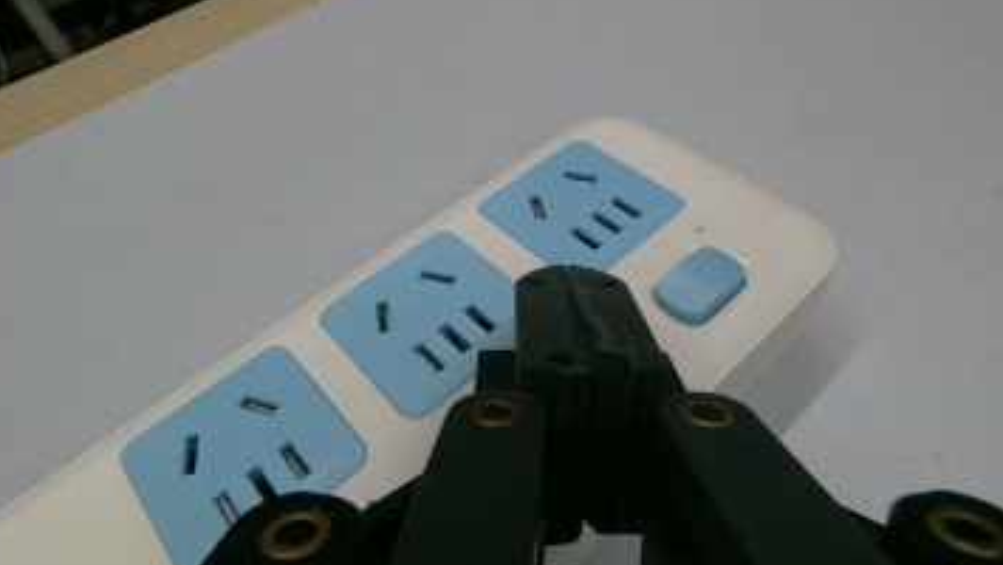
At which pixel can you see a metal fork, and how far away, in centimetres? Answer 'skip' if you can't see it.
skip
Point to a blue button. Answer 'skip' if you can't see it.
(699, 283)
